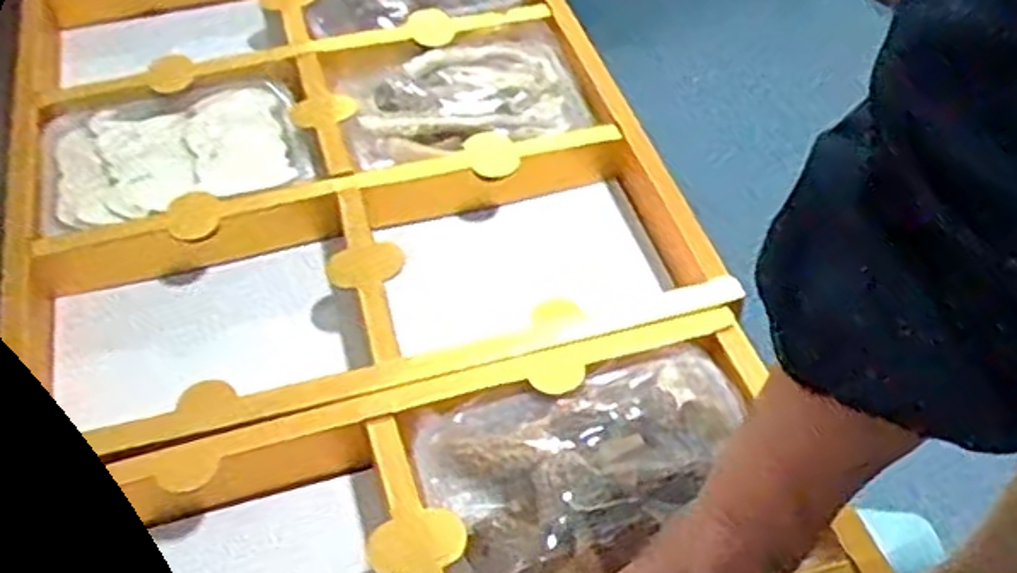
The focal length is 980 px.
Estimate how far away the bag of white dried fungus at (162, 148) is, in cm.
64.0
